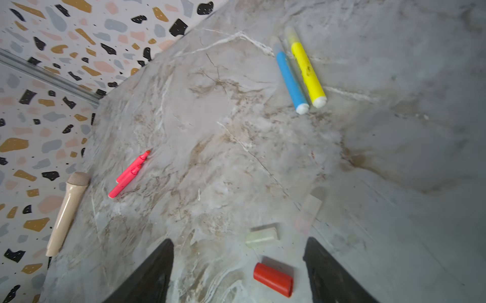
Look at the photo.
To point right at the red cap at (279, 281), I need to shift 3.8 cm right and 9.3 cm down.
Measured against the claw, the translucent pen cap at (291, 34) lies right.
Laterally, the neon pink pen at (129, 177) lies away from the gripper tips by 25.0 cm left.
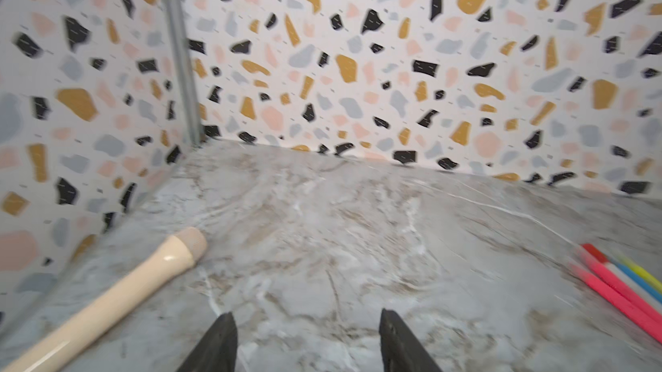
Measured against the claw, the beige mic-shaped stick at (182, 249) lies left.
